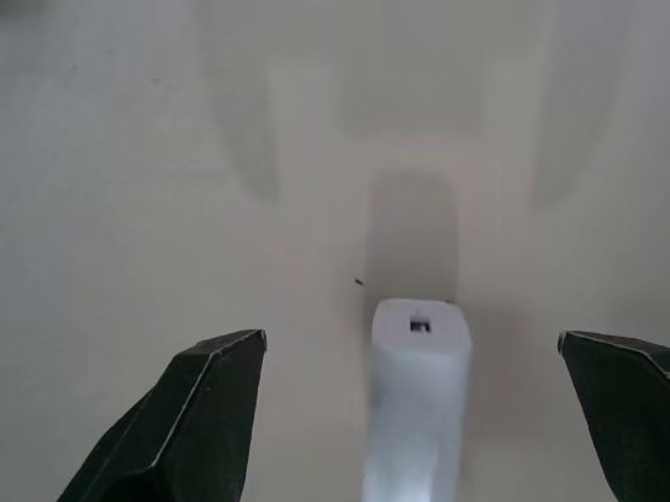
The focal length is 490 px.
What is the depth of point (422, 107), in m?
0.124
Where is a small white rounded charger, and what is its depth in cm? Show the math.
Pixel: (417, 413)
Endpoints: (368, 412), (464, 417)
Span in the image = sqrt((464 - 368)**2 + (417 - 412)**2) = 96 px
Physical span ~ 2.3 cm
Distance from the camera = focal length * physical span / span in the image = 490 * 2.3 / 96 = 11.7 cm
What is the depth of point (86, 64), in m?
0.124
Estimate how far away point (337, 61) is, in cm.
12.1
